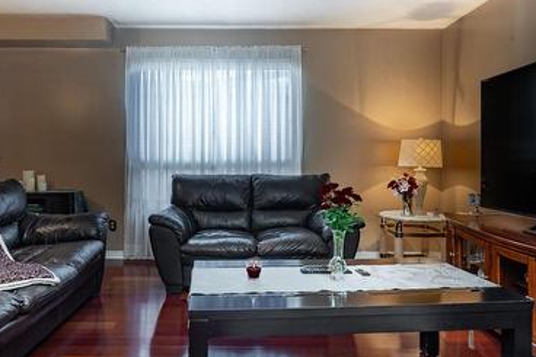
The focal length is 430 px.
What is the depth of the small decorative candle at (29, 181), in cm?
441.6
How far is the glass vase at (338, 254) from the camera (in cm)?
217.6
